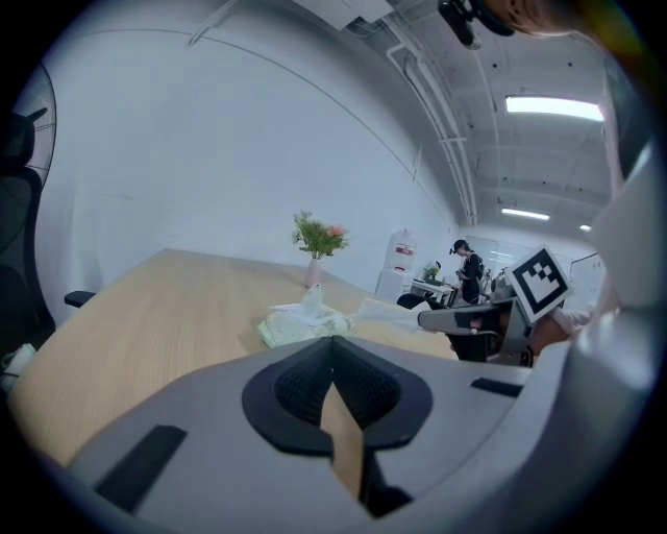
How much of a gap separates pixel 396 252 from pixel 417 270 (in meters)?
1.103

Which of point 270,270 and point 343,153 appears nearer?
point 270,270

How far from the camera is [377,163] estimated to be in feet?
4.441

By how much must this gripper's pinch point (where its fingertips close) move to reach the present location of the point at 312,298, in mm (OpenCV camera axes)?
(-43, 6, 152)

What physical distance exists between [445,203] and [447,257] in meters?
1.570

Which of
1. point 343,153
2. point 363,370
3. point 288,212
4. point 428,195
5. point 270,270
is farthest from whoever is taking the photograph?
point 428,195

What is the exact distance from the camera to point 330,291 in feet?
2.190

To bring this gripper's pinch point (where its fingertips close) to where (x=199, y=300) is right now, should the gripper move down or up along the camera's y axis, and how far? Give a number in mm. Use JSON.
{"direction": "down", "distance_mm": 33}

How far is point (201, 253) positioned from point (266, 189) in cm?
51.4

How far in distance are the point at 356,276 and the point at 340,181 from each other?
86.4 cm

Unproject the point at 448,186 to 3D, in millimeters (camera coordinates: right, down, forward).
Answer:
(2645, -1770, 2896)

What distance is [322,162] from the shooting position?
1.015 meters

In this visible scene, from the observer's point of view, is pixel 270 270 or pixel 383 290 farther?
pixel 383 290

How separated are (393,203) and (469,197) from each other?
98.43 inches

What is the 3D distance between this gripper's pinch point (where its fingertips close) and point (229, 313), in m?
0.301

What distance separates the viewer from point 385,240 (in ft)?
5.465

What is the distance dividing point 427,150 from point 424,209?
3.328 feet

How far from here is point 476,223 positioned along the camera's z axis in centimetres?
358.4

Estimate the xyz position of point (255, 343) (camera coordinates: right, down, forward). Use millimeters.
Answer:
(-131, 137, 236)

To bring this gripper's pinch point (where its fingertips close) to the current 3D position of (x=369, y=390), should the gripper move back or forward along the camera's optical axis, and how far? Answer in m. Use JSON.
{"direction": "back", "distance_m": 0.041}

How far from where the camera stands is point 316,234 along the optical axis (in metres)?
0.593

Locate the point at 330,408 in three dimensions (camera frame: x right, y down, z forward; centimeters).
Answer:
(-0.2, 17.7, 15.2)

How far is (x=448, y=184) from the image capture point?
2.880 metres

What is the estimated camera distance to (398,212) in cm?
172.5

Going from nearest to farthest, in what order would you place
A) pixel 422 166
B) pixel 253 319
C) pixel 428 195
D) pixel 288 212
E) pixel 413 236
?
pixel 253 319 < pixel 288 212 < pixel 413 236 < pixel 422 166 < pixel 428 195

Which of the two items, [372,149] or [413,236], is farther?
[413,236]

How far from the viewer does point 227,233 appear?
30.28 inches
